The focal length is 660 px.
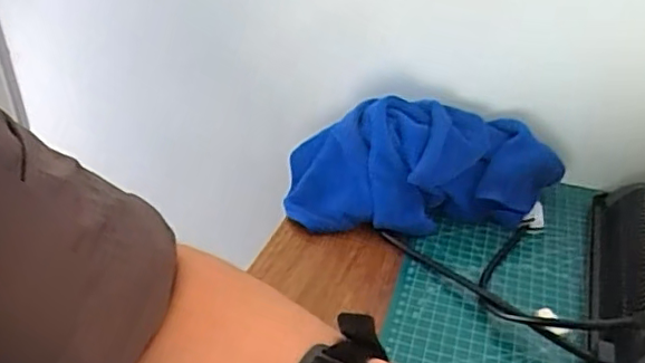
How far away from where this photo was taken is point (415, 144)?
56.9 centimetres

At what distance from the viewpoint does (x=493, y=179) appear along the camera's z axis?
56.5 cm

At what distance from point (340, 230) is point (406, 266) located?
0.230 feet

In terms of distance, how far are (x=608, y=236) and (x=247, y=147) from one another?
1.219 feet

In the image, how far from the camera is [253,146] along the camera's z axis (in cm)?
71.2

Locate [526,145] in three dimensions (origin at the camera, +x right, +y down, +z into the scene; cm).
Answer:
(17.7, -3.1, 57.0)

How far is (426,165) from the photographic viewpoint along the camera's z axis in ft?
1.829

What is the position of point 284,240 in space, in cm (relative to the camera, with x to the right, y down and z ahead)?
(-3.3, 5.1, 56.4)

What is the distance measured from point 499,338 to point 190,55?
1.321 feet

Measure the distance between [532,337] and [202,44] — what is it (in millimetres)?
401

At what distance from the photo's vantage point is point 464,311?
50.1 centimetres

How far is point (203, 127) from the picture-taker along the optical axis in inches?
28.61

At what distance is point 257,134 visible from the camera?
693mm

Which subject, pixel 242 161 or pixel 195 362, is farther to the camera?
pixel 242 161

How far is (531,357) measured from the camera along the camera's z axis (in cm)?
46.3

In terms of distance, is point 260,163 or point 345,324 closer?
point 345,324

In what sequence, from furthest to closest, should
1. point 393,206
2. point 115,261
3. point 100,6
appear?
point 100,6 → point 393,206 → point 115,261

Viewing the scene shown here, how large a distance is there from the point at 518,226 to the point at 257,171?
0.294 metres

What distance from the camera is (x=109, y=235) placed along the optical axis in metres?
0.340

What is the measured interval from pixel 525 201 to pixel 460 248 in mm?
78

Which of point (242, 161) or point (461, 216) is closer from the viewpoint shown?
point (461, 216)

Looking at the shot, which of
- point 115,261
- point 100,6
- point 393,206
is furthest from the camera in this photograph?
point 100,6

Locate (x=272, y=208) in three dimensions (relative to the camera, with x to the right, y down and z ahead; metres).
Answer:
(-0.058, 0.031, 0.767)
